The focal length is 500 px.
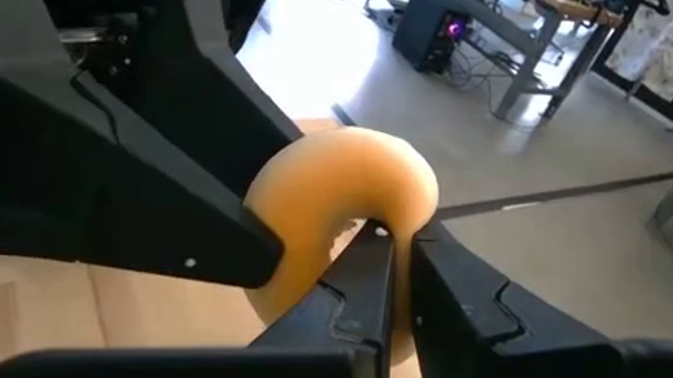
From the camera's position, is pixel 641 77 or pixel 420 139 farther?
pixel 641 77

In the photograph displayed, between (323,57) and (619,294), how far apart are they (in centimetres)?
215.7

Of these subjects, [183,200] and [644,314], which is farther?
[644,314]

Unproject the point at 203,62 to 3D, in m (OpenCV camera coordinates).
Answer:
(-0.037, -0.036, 0.140)

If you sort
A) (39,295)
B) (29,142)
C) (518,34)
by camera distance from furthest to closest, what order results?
(518,34)
(39,295)
(29,142)

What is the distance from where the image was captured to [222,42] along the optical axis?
147mm

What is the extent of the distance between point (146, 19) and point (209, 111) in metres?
0.032

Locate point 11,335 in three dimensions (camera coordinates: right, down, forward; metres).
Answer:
(-0.245, 0.110, 0.393)

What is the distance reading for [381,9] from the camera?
421.6cm

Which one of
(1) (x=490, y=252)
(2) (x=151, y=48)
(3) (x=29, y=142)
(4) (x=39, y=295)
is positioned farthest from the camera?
(1) (x=490, y=252)

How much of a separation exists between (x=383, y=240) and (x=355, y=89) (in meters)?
2.982

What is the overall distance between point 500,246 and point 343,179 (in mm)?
2267

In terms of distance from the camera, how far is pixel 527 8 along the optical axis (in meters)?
3.533

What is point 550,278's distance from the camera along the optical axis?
2160 millimetres

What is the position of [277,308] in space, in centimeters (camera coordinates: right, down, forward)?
(-1.2, 2.4, 10.3)

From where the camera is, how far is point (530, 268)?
2.185 meters

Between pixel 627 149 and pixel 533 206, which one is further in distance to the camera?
pixel 627 149

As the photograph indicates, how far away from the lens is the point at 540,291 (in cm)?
208.0

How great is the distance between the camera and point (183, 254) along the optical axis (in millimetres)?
89

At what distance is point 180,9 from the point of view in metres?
0.138

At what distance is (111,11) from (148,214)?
0.081 meters

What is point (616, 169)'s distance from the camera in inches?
133.33

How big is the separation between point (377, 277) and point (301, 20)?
3.729 meters
